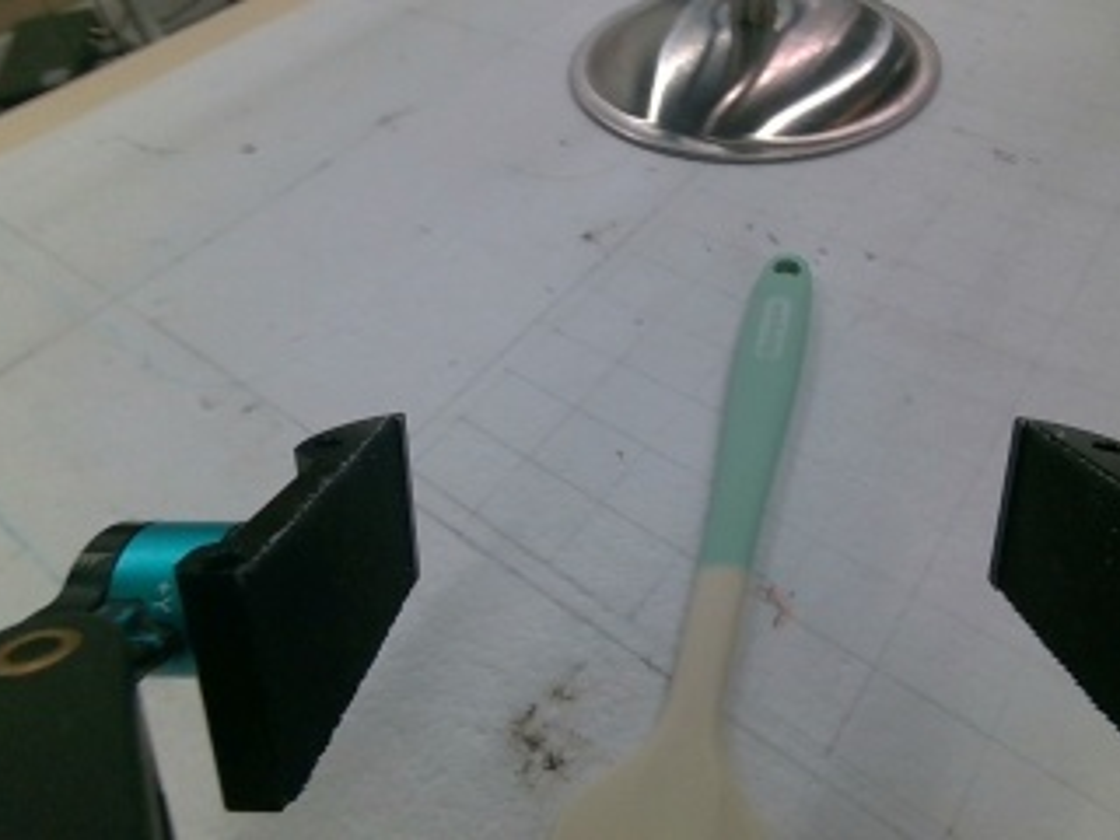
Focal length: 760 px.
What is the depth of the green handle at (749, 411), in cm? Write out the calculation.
Real size ≈ 1.6 cm
Opposite edges: (725, 406), (787, 419)
Size in the image = √((787 − 725)² + (419 − 406)²) = 63 px
Distance from the camera = focal length × real size ÷ size in the image = 760 × 1.6 ÷ 63 = 19.3 cm
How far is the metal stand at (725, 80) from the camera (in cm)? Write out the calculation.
Real size ≈ 14.3 cm
Opposite edges: (572, 80), (936, 80)
Size in the image = 936 − 572 = 364 px
Distance from the camera = focal length × real size ÷ size in the image = 760 × 14.3 ÷ 364 = 29.9 cm
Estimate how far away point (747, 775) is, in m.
0.14
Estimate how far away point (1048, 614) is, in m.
0.09
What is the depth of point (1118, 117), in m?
0.27
